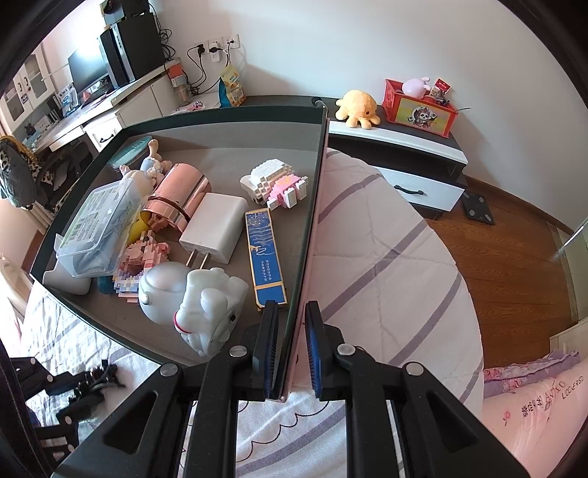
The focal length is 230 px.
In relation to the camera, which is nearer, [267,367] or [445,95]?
[267,367]

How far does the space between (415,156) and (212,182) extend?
3.179 feet

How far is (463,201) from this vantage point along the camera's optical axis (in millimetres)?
1093

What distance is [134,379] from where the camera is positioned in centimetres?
12.7

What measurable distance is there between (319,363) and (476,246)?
54.04 inches

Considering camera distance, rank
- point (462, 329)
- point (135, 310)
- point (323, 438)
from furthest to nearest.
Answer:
1. point (135, 310)
2. point (462, 329)
3. point (323, 438)

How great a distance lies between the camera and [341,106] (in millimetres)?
816

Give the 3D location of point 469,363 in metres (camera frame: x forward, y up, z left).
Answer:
(0.117, -0.086, -0.139)

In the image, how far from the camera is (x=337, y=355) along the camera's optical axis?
0.242 feet

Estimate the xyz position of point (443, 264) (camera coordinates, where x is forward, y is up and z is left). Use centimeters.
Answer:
(16.0, -1.1, -13.0)

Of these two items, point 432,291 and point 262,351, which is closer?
point 262,351

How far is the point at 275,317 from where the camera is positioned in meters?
0.100

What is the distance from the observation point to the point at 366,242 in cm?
17.3

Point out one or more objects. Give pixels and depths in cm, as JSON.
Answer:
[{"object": "pink box", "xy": [309, 235], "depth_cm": 12.0}]

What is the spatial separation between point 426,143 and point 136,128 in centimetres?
99.8

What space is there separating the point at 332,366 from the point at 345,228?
0.417 feet

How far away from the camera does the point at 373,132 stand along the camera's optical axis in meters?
0.782

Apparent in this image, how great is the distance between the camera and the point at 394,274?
6.24 inches
